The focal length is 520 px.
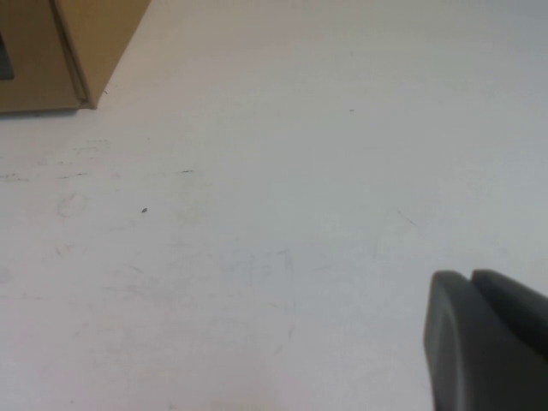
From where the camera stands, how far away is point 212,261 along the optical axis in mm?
308

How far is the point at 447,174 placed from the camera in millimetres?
362

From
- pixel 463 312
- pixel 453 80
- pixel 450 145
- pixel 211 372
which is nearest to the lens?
pixel 463 312

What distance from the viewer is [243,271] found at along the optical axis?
0.301 metres

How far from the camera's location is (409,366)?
0.824 ft

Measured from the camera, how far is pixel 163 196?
1.167 ft

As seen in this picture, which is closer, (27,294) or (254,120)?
(27,294)

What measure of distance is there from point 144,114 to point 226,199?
5.47 inches

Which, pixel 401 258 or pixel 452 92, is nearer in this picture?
pixel 401 258

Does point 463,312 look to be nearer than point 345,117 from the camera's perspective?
Yes

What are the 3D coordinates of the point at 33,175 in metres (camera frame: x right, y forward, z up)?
(-0.170, 0.380, 0.026)

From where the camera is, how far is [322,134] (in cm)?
40.7

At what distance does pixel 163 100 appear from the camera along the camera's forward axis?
45.6 cm

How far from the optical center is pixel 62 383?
0.252 m

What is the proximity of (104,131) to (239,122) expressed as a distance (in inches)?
4.32

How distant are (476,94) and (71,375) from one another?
37.6 centimetres

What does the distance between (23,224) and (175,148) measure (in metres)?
0.121

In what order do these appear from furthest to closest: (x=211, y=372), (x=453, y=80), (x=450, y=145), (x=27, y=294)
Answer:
1. (x=453, y=80)
2. (x=450, y=145)
3. (x=27, y=294)
4. (x=211, y=372)

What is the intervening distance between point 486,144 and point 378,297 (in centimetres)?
17.5

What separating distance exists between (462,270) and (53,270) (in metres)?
0.238

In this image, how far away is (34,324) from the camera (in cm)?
28.0

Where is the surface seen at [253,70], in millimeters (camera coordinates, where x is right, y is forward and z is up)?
(-13, 493, 134)

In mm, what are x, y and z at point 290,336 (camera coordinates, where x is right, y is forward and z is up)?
(12, 267, -64)
